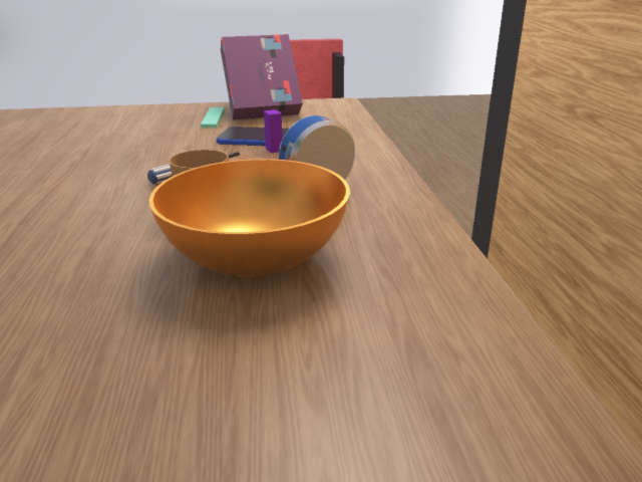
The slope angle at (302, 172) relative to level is 79°.
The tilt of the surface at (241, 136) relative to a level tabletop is 2°.
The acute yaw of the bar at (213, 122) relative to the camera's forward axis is 3°.
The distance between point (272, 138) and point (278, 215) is 0.25 metres.
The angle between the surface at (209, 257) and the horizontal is 63°.
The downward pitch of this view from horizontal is 27°.
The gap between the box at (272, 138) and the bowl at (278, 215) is 0.22 metres.
